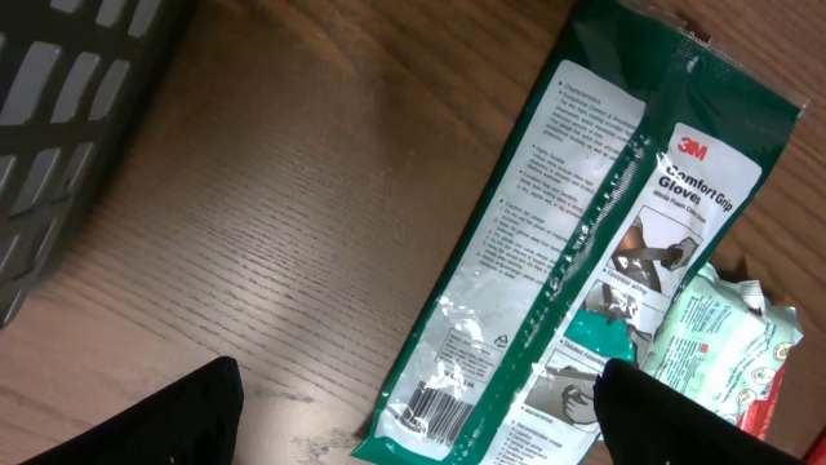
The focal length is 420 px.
> how much sideways and how much vertical for the gripper to target the printed barcode seen at <436, 413>
I need it in mm.
Translate 13 mm right and 136 mm down.
> Estimate how much forward motion is left before the fingertips draw even with the printed barcode seen at <436, 413>. I need it in mm.
It's 107 mm.
